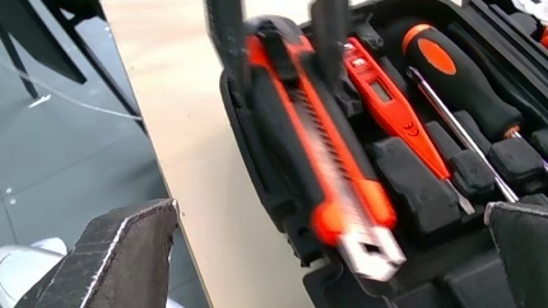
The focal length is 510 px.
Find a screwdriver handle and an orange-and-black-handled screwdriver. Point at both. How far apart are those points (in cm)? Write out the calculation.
Screwdriver handle: pixel (446, 66), depth ≈ 25.4 cm
Orange-and-black-handled screwdriver: pixel (386, 102), depth ≈ 24.8 cm
Offset in the image plane ≈ 3.7 cm
Depth offset = 25.4 - 24.8 = 0.6 cm
Distance = √(offset in the image plane² + depth offset²) = √(3.7² + 0.6²) = 3.7 cm
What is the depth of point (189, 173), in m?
0.264
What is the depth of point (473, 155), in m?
0.223
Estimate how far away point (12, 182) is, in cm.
134.3
